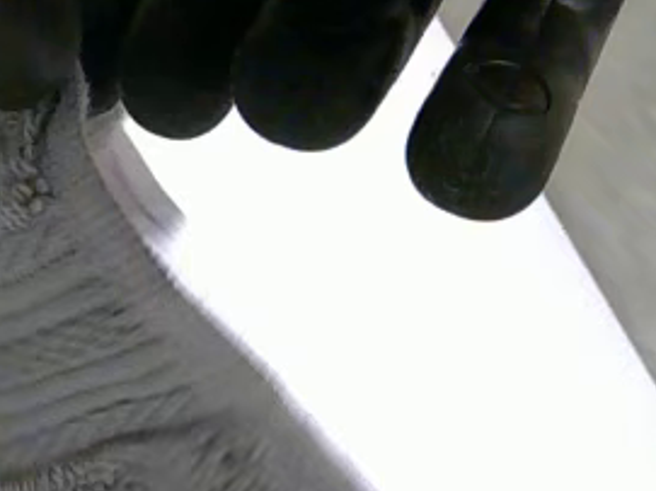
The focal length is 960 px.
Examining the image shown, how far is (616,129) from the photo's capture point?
0.649m

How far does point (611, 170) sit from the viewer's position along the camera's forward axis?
2.149 ft

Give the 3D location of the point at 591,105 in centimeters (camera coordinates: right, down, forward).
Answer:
(17.0, -9.3, 65.6)

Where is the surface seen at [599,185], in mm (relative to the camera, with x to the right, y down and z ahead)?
(176, -40, 661)

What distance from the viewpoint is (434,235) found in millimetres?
573

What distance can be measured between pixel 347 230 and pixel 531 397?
150mm

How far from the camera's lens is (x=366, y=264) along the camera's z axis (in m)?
0.525

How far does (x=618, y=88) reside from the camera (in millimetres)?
645

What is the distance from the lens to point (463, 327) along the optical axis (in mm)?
559

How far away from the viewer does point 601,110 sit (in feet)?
2.145

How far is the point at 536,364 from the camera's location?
23.11 inches

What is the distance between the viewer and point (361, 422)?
18.93 inches

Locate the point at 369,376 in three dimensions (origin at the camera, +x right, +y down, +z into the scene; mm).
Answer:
(20, 66, 496)
